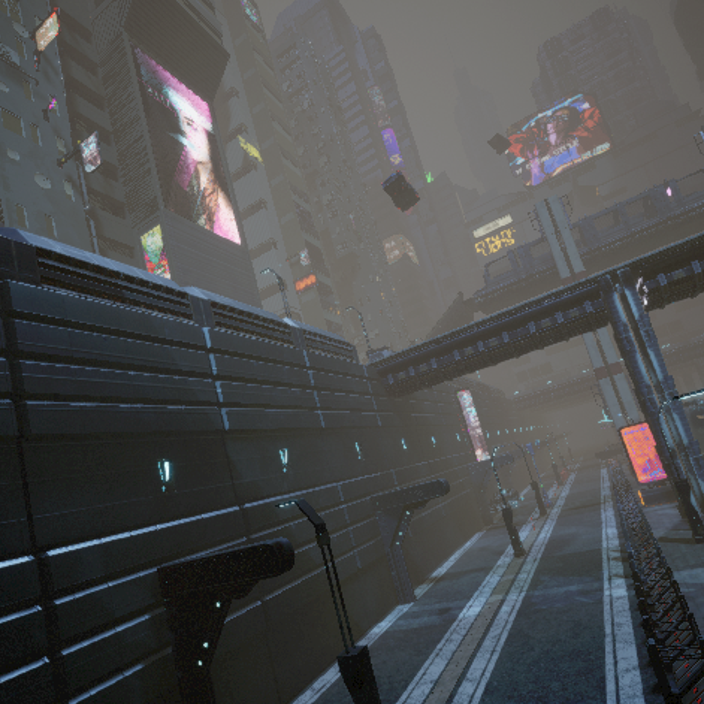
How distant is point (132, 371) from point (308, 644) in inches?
404

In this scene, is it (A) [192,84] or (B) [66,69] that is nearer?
(B) [66,69]

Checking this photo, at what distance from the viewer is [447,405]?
1524 inches

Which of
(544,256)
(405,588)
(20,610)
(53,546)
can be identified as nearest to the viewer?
(20,610)

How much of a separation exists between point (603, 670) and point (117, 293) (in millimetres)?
15885

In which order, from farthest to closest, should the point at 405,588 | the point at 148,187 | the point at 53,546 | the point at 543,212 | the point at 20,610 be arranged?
the point at 543,212 → the point at 148,187 → the point at 405,588 → the point at 53,546 → the point at 20,610

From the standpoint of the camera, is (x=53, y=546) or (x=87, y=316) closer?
(x=53, y=546)

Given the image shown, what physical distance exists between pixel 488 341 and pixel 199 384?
52.1 ft

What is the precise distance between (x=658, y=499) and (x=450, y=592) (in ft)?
50.1

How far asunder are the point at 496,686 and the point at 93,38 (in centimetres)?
4941

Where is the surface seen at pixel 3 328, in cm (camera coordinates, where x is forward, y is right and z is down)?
(1035, -742, -46)

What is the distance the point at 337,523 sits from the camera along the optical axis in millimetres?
18429

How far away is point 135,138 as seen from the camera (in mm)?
36182

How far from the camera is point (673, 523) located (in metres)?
22.0

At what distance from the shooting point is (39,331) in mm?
10939

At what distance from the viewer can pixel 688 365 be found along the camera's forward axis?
248 ft

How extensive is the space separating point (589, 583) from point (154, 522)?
15.2 meters

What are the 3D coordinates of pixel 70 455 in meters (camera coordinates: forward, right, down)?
(10.60, -6.31, 2.35)

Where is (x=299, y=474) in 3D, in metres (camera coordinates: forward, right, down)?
(17.86, -1.99, 4.73)

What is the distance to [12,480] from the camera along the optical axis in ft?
30.8

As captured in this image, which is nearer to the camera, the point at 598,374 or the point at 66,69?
the point at 66,69

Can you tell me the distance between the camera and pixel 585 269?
45.4 metres

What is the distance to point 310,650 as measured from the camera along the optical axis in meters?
14.7
